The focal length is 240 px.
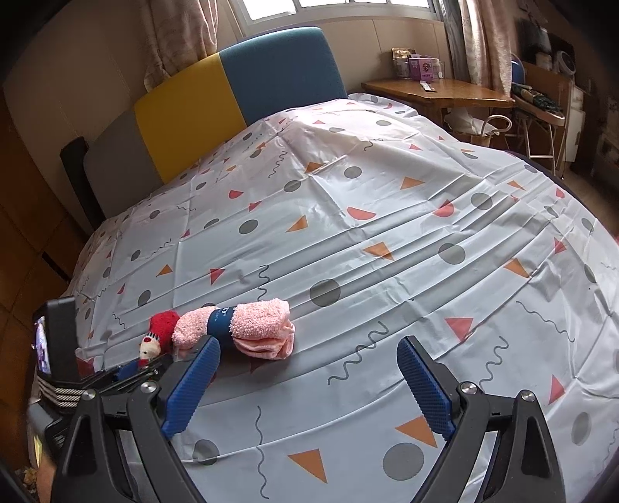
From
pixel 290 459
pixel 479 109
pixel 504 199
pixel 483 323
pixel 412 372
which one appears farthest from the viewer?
pixel 479 109

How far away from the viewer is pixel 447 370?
77 millimetres

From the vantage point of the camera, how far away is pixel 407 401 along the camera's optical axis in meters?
0.149

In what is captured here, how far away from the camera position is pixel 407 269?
0.221 m

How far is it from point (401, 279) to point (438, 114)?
678 mm

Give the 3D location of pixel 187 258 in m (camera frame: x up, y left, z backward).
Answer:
(0.018, 0.184, -0.330)

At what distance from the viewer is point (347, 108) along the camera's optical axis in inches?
18.09

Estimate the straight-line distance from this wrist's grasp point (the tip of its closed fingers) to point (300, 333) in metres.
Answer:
0.085

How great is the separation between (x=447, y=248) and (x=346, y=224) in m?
0.121

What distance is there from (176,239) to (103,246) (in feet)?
1.118

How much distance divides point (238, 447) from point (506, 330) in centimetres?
25.4

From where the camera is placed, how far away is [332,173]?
349 millimetres

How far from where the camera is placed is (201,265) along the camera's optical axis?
31.0cm

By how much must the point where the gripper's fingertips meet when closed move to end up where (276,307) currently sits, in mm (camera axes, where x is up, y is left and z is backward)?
(5, 27, -67)

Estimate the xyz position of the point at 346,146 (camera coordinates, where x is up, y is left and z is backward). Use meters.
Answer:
(0.206, -0.065, -0.357)

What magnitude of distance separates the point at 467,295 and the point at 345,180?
0.233m

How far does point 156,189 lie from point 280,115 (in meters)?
0.566

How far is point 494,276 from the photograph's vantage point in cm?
18.4

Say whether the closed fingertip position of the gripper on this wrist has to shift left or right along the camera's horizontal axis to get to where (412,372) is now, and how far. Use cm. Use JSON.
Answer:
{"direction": "right", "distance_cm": 4.5}

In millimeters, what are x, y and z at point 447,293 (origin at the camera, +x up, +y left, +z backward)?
(-22, -129, -193)

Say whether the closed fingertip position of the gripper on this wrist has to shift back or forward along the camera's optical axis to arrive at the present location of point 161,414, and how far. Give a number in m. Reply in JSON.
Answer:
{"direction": "back", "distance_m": 0.071}

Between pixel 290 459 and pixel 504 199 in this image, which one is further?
pixel 504 199

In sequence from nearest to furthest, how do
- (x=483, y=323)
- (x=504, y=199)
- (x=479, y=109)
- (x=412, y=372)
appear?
(x=412, y=372)
(x=483, y=323)
(x=504, y=199)
(x=479, y=109)

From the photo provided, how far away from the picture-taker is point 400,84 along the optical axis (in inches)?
27.73

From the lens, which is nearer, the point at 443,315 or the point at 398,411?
the point at 398,411

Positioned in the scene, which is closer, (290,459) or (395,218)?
(290,459)

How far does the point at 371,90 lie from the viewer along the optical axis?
774 millimetres
